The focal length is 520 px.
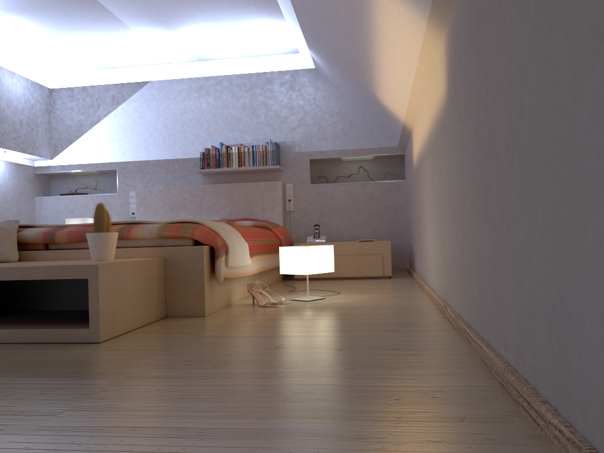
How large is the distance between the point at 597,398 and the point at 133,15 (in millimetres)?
4768

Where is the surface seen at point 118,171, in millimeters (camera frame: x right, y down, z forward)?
(-2081, -627, 5943)

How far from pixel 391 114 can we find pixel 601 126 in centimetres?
382

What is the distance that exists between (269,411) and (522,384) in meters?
0.56

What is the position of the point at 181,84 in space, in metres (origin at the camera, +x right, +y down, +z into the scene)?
(-1.34, -1.59, 5.85)

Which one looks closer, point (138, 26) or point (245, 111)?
point (138, 26)

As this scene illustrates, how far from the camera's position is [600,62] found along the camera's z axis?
73 cm

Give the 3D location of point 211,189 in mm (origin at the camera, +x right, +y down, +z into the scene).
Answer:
(-982, -400, 5675)

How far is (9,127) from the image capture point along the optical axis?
5.36m

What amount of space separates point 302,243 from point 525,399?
13.3 ft

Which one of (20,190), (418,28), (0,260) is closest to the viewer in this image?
(418,28)

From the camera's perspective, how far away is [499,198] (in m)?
1.36

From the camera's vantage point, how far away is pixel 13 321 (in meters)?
2.31

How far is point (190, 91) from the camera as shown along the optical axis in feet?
19.1

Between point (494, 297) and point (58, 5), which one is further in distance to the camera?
point (58, 5)

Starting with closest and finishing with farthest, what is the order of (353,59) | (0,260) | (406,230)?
1. (0,260)
2. (353,59)
3. (406,230)

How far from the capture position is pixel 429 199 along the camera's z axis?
316 centimetres

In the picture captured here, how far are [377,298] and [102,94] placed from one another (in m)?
4.39

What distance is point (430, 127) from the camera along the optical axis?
2955 millimetres

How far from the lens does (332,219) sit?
18.3 ft

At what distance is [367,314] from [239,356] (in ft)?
3.24

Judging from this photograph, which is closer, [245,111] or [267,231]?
[267,231]

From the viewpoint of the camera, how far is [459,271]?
2.06m
